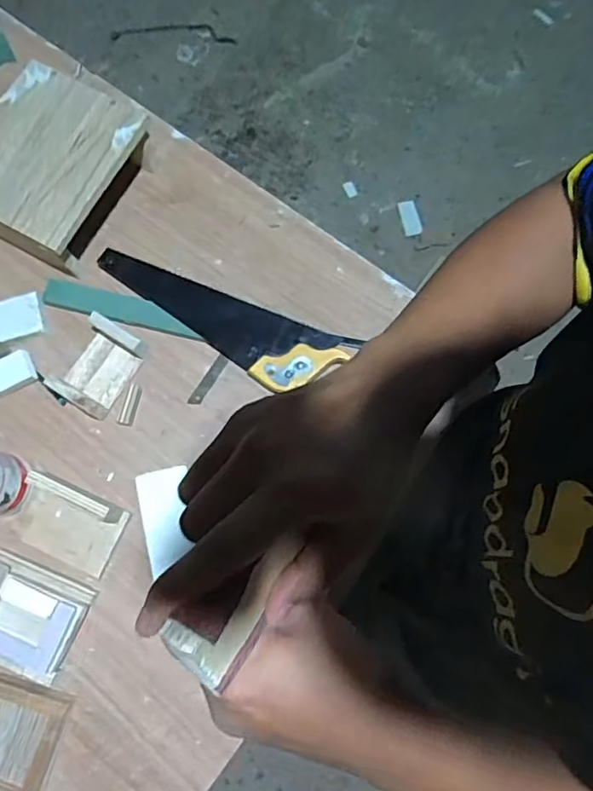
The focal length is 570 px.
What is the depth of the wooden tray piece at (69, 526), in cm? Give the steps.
Opposite edges: (26, 480), (124, 528)
True size ~ 13.4 cm
Apparent size = sqrt((124 - 26)**2 + (528 - 480)**2) = 109 px
Depth = focal length * true size / apparent size = 570 * 13.4 / 109 = 70.1 cm
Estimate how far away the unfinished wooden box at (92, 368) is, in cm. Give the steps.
Opposite edges: (121, 326), (66, 403)
True size ~ 12.7 cm
Apparent size = sqrt((121 - 66)**2 + (403 - 326)**2) = 95 px
Depth = focal length * true size / apparent size = 570 * 12.7 / 95 = 76.2 cm
